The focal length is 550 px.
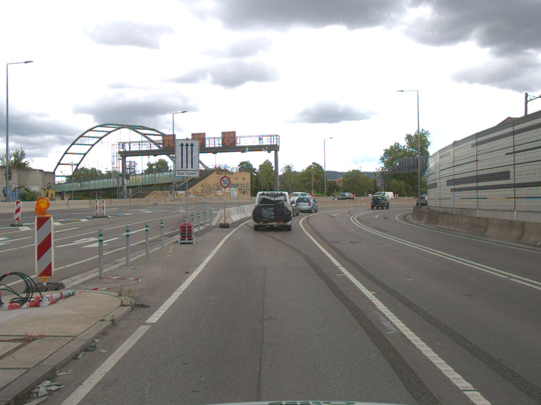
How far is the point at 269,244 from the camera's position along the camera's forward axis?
19.6 m

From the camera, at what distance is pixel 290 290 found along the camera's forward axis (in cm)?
966

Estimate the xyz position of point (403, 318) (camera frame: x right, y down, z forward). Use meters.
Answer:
(1.81, 1.50, 7.37)

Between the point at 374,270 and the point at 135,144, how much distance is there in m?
53.3

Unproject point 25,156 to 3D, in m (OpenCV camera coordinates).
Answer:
(-24.26, -4.32, 54.58)

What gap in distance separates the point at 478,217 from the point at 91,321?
22676 millimetres

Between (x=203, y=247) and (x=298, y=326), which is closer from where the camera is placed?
(x=298, y=326)

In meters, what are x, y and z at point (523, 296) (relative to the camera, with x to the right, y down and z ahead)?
(4.27, 1.52, 9.13)

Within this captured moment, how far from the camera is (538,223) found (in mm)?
20065

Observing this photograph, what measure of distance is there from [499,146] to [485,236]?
4841 millimetres

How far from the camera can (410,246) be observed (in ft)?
63.5

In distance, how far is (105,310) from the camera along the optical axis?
24.5 feet

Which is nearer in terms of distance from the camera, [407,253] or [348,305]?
[348,305]

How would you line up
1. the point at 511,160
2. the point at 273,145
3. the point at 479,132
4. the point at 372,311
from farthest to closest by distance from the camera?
1. the point at 273,145
2. the point at 479,132
3. the point at 511,160
4. the point at 372,311

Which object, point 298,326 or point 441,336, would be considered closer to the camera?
point 441,336

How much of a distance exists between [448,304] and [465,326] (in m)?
1.47

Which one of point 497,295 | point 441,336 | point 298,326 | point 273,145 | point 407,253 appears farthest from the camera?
point 273,145

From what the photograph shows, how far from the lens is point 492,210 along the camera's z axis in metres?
27.8

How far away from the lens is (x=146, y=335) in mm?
6323

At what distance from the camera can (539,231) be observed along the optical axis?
65.7ft

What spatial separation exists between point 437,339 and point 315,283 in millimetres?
4223

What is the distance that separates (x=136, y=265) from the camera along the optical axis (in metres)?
13.3

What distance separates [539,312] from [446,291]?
205cm
